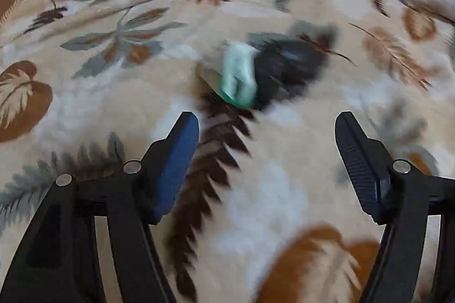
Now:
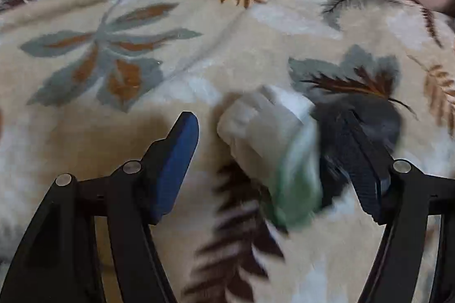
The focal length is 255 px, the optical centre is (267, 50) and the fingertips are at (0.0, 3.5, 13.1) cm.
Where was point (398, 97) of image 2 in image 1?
[335, 50]
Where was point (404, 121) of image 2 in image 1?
[340, 66]
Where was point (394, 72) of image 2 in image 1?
[334, 34]
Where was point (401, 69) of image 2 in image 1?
[340, 32]
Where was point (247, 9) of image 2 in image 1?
[217, 6]
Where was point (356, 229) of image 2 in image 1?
[306, 137]
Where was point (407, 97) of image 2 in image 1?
[345, 50]
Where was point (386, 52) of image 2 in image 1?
[327, 22]
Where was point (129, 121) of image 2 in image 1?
[144, 72]
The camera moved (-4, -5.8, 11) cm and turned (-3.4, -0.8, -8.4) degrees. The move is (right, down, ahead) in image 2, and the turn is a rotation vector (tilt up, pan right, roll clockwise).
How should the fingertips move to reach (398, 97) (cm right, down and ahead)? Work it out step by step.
In image 1: (335, 50)
Lens distortion: too large to triangulate
Depth ~ 25.8 cm
Right of the camera ~ 14.7 cm
Down from the camera ~ 5.3 cm
From the fingertips = (right, down, depth) - fingertips = (14.7, 5.3, 25.8) - (0.0, 3.5, 13.1) = (14.7, 1.8, 12.7) cm
Between the fingers? no
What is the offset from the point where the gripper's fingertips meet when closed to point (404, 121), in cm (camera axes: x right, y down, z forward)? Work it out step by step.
In image 1: (340, 66)
Lens distortion: too large to triangulate
Depth ~ 23.7 cm
Right of the camera ~ 14.6 cm
Down from the camera ~ 7.7 cm
From the fingertips = (right, down, depth) - fingertips = (14.6, 7.7, 23.7) - (0.0, 3.5, 13.1) = (14.6, 4.2, 10.6) cm
Between the fingers? no
